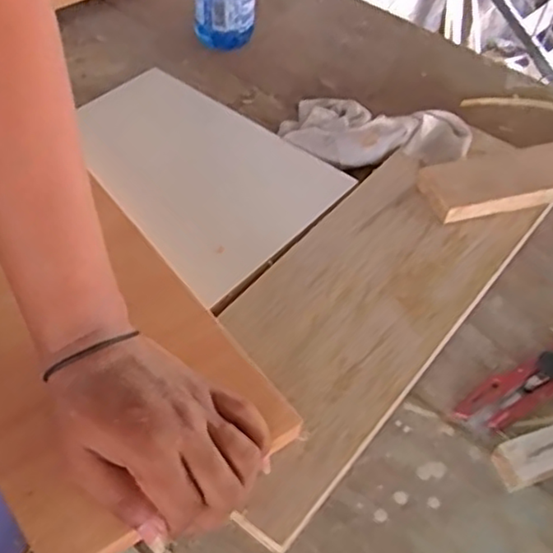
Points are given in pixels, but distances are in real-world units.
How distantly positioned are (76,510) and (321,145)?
0.380m

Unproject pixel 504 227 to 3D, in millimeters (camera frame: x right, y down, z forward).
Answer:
(185, -39, 548)

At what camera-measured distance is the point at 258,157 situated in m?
0.578

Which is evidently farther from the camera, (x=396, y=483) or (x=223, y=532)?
(x=396, y=483)

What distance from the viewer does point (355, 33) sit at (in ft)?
2.421

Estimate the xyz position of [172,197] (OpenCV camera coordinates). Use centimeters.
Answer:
(-8.7, -6.5, 54.4)

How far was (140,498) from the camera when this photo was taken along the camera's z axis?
12.78 inches

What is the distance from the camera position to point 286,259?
49.2cm

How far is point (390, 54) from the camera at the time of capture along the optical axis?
0.717 metres

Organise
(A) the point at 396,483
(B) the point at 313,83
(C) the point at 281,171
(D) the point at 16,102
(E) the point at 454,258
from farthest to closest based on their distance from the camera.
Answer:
(B) the point at 313,83, (C) the point at 281,171, (E) the point at 454,258, (A) the point at 396,483, (D) the point at 16,102

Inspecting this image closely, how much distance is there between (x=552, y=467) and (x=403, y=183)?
0.255 metres

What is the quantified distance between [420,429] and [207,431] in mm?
166

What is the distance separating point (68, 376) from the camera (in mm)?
338

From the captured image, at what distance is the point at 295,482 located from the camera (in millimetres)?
381

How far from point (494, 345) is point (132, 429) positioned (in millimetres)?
291

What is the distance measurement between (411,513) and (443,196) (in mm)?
254

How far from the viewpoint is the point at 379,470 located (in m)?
0.415

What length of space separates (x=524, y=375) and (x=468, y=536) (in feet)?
0.425

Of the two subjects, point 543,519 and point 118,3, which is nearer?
point 543,519

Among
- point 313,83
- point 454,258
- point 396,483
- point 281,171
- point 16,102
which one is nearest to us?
point 16,102

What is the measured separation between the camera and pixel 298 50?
720mm

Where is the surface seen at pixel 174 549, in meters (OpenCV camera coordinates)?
(-0.057, 0.154, 0.361)
